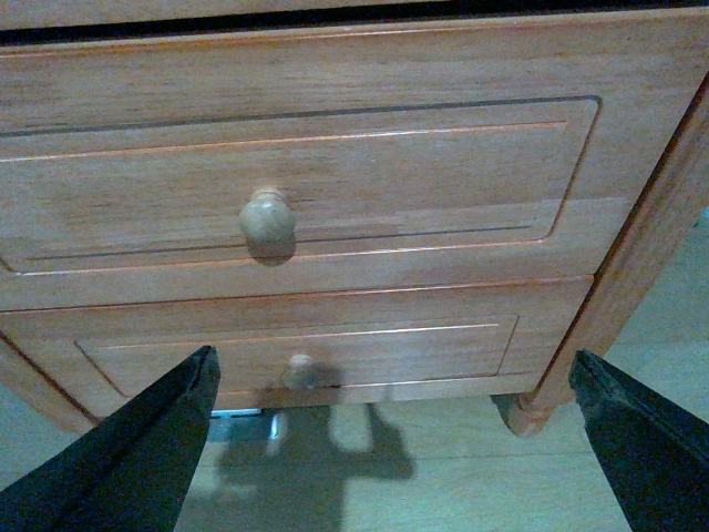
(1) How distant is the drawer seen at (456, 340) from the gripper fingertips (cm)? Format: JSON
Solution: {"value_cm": 21.0}
